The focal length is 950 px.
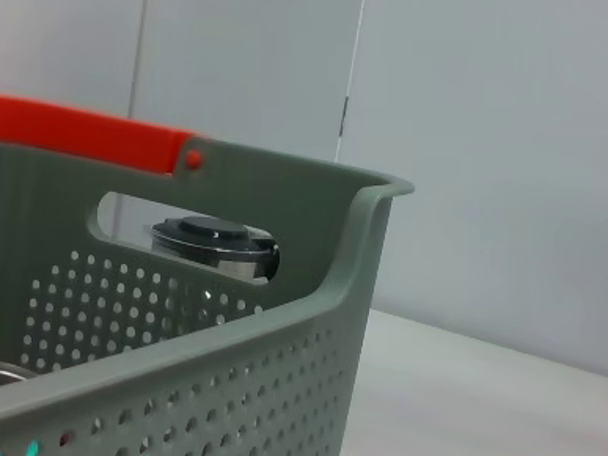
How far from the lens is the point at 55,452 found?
21.8cm

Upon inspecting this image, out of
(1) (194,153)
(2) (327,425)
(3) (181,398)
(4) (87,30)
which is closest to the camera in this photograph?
(3) (181,398)

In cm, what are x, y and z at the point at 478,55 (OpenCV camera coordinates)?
(16.9, -16.7, 93.4)

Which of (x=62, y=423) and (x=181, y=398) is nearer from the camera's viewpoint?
(x=62, y=423)

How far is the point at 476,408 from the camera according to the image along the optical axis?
0.743m

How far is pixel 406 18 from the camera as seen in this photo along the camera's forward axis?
0.967 meters

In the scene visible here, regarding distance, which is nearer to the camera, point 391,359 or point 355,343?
point 355,343

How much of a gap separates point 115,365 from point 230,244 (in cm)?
38.3

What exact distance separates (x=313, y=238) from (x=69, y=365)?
0.157 metres

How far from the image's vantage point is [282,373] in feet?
1.031

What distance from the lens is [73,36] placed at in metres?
0.591

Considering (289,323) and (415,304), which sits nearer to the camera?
(289,323)

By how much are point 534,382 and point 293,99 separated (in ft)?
1.083

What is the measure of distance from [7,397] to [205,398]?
3.19 inches

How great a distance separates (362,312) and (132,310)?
14.9 centimetres

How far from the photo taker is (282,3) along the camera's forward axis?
835 mm

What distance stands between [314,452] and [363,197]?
0.100m

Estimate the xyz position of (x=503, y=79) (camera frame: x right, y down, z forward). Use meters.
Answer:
(0.190, -0.143, 0.925)

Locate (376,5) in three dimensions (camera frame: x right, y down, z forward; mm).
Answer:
(74, -229, 981)

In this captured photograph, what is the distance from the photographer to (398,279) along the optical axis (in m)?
0.989

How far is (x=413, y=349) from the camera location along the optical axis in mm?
865

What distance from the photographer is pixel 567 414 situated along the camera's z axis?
30.03 inches

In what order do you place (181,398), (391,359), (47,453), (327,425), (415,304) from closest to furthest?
(47,453) < (181,398) < (327,425) < (391,359) < (415,304)
